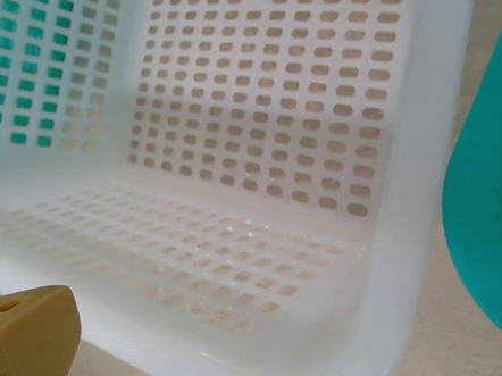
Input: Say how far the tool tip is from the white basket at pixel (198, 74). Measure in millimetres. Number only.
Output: 203
